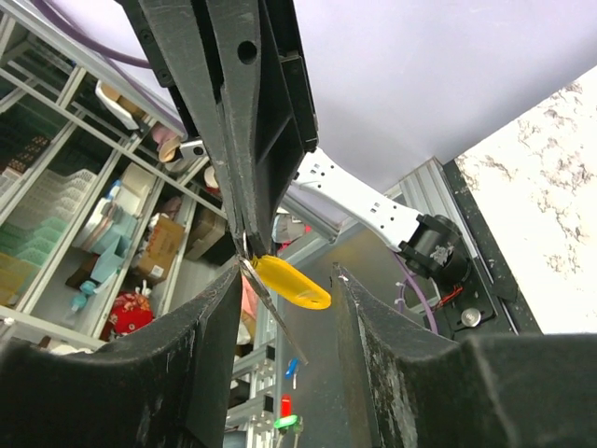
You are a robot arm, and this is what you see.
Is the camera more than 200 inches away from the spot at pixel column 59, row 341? No.
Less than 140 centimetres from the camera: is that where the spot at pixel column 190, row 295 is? No.
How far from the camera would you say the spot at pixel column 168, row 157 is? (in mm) 2346 millimetres.
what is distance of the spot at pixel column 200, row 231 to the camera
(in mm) 2782 millimetres.
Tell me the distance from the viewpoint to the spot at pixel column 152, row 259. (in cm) 221.5 centimetres.
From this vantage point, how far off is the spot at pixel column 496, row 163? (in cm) 67.5 centimetres.
